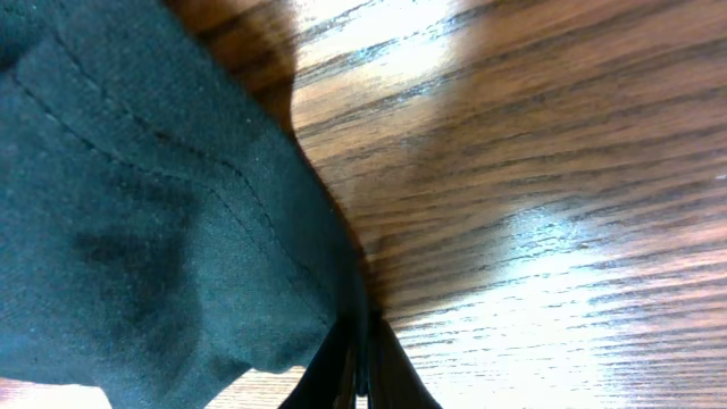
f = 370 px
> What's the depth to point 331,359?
about 2.7 inches
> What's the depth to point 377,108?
about 2.6 inches
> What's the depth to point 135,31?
about 2.5 inches
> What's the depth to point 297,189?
about 3.0 inches
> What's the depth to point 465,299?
about 3.3 inches
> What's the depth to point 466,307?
about 3.4 inches
